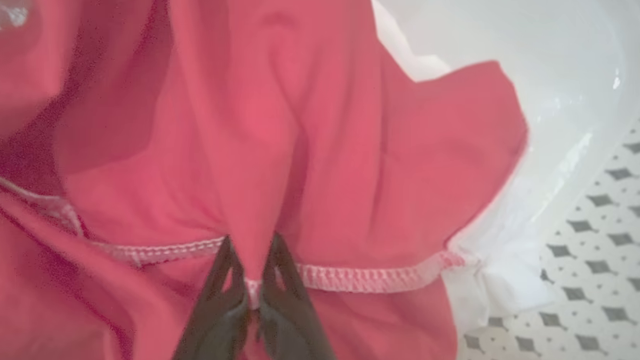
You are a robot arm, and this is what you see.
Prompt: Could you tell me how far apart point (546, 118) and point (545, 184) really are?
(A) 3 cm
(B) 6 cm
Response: (A)

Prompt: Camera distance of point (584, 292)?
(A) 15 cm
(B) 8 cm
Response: (A)

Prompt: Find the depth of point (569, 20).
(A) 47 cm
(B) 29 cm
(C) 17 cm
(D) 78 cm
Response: (C)

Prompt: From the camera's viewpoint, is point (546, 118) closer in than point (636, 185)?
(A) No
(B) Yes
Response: (A)

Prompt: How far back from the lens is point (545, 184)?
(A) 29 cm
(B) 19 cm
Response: (B)

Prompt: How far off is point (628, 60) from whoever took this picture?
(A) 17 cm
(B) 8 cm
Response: (A)

